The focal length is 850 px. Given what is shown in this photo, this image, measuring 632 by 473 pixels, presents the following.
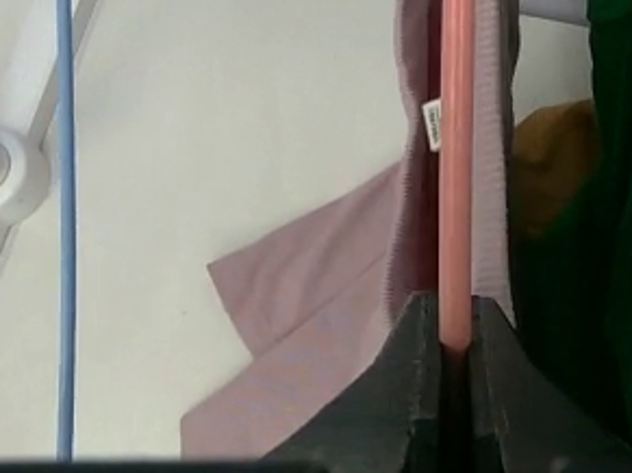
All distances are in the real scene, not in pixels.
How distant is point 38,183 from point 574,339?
34.3 cm

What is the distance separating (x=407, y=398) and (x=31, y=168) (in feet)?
1.645

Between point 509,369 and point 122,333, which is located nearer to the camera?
point 509,369

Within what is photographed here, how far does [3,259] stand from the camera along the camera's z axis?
567mm

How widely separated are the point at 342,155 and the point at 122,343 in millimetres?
174

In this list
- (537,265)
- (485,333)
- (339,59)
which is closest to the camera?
(485,333)

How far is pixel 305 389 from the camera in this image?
0.503 metres

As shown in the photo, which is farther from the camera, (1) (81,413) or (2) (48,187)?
(2) (48,187)

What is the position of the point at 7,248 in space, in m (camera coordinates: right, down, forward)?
(-0.188, 0.007, 0.568)

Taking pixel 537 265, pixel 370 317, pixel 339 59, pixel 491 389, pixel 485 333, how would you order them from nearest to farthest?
1. pixel 491 389
2. pixel 485 333
3. pixel 537 265
4. pixel 370 317
5. pixel 339 59

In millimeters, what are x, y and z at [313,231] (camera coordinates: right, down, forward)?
(0, -4, 528)

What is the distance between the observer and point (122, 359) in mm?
535

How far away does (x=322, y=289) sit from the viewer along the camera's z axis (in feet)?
1.696

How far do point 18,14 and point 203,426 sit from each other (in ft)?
1.027

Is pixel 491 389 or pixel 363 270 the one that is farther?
pixel 363 270

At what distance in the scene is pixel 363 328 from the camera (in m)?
0.506

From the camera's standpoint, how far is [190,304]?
1.757 ft

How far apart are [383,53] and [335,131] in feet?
0.203

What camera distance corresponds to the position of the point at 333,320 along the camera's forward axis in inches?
20.08

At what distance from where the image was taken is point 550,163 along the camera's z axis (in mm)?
505

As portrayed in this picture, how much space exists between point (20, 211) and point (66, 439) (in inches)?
5.64

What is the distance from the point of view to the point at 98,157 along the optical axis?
57.4cm

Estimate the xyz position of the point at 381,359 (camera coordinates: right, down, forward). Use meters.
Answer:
(0.009, 0.016, 0.110)
